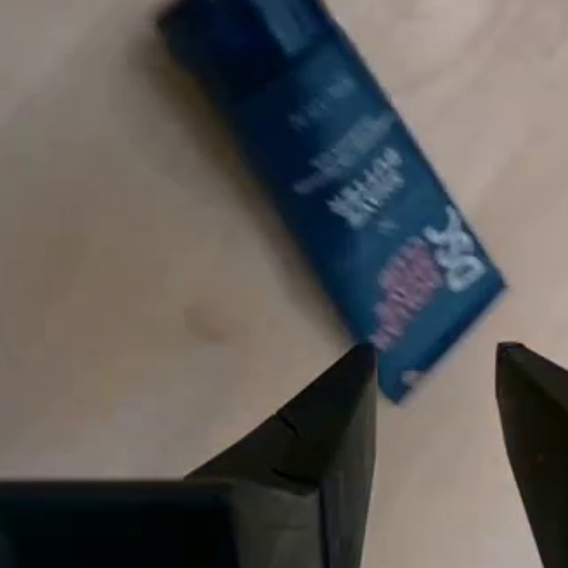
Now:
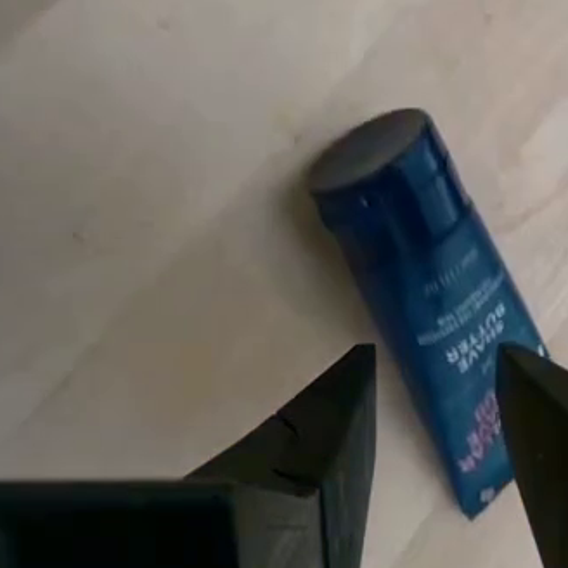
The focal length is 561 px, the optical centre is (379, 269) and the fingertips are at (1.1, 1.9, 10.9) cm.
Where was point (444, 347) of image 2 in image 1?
[325, 195]
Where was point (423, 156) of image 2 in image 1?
out of view
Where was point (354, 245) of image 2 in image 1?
[210, 74]
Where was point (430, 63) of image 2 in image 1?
out of view
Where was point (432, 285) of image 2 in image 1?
[299, 117]
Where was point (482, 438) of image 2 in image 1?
[393, 310]
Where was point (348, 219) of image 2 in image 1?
[197, 46]
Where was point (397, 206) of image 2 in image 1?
[241, 21]
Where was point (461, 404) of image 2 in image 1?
[359, 267]
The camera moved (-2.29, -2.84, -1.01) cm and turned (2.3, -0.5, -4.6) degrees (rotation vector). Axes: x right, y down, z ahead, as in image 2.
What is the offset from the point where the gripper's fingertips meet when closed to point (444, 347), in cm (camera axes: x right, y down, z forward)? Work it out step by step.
Match in image 1: (325, 195)
Lens distortion: small
Without the rotation = (325, 195) rotated by (-2.3, 0.5, 4.6) degrees = (335, 214)
Disparity in y = 214 − 347 = -133 px
Pixels from centre = 214 − 269 = -55 px
Depth = (focal length × move down − pixels from centre × move ahead) ÷ disparity = (561 × (-2.84) − (-55) × (-1.01)) ÷ (-133) = (-1593.24 − 55.55) ÷ (-133) = -1648.79 ÷ (-133) = 12.4 cm
Right of the camera = (x − centre x) × depth ÷ focal length = (444 − 379) × 12.4 ÷ 561 = 1.4 cm
Down from the camera = (y − centre y) × depth ÷ focal length = (347 − 269) × 12.4 ÷ 561 = 1.7 cm
Offset = (right, down, depth) − fingertips = (1.4, 1.7, 12.4) − (1.1, 1.9, 10.9) = (0.3, -0.2, 1.5) cm
Between the fingers? maybe
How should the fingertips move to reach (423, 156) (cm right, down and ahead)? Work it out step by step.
Match in image 1: out of view, so can't triangulate
Depth by eye ≈ 10.7 cm
Right of the camera = (x − centre x) × depth ÷ focal length = (423 − 379) × 10.7 ÷ 561 = 0.8 cm
Down from the camera = (y − centre y) × depth ÷ focal length = (156 − 269) × 10.7 ÷ 561 = -2.2 cm
Offset = (right, down, depth) − fingertips = (0.8, -2.2, 10.7) − (1.1, 1.9, 10.9) = (-0.3, -4.1, -0.2) cm
Between the fingers? no
